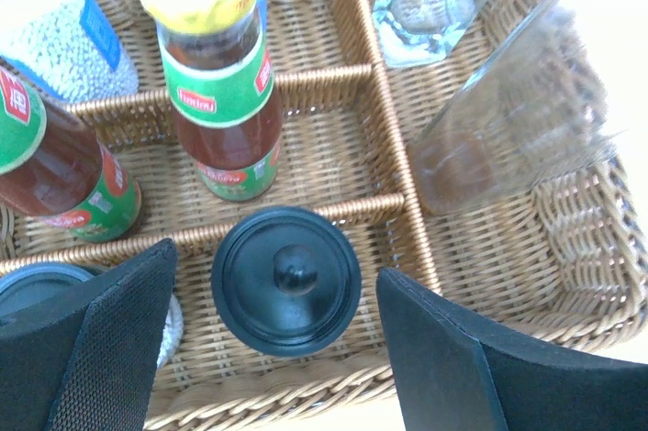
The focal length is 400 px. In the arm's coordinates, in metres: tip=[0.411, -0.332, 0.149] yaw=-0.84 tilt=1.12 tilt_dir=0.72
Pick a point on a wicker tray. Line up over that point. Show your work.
Wicker tray: at (538, 268)
Where the gripper would land: (274, 273)
Gap right in the image ≈ 0.184 m
Gap up in the image ≈ 0.022 m
Image right, in the arm's axes = (cos(yaw), sin(yaw)) = (cos(-0.84), sin(-0.84)) = (0.667, -0.745)
Image up, in the arm's axes = (-sin(yaw), cos(yaw)) = (0.745, 0.667)
Move = gap right × image right + gap up × image up = 0.184 × (0.667, -0.745) + 0.022 × (0.745, 0.667) = (0.139, -0.122) m
New position = tip + move = (0.411, -0.332) + (0.139, -0.122) = (0.550, -0.454) m
Distance to move = √(0.139² + (-0.122)²) = 0.185 m
Lined up to begin with (within 0.02 m)? 0.185 ≥ 0.02, so no
